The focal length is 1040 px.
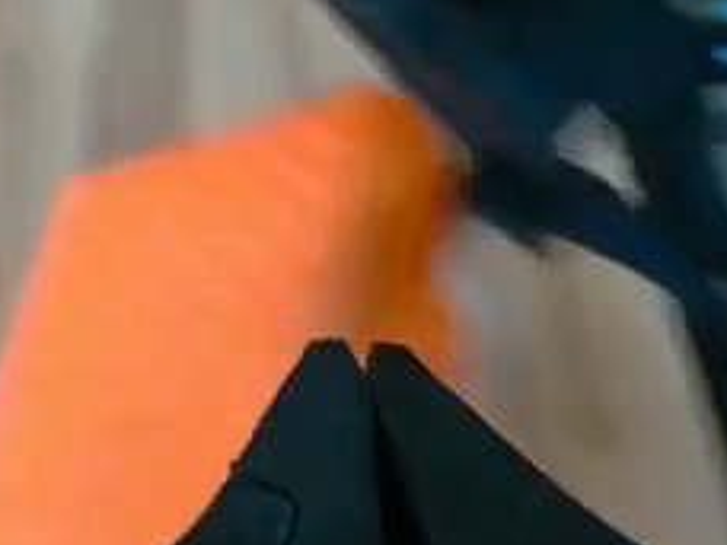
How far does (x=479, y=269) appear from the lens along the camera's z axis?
16.13 inches

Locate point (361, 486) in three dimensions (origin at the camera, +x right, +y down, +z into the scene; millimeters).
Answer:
(0, 15, 75)

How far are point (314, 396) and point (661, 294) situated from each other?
0.34 metres

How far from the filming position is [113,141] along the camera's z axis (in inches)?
17.05

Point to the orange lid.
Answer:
(186,358)

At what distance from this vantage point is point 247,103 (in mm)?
451

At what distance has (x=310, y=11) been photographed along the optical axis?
48.7cm

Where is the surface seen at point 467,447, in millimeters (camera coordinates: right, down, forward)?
(8, 14, 83)

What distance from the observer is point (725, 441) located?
375mm

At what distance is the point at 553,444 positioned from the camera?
37.0 cm

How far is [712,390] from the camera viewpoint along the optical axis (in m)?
0.39

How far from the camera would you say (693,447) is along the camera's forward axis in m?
0.37
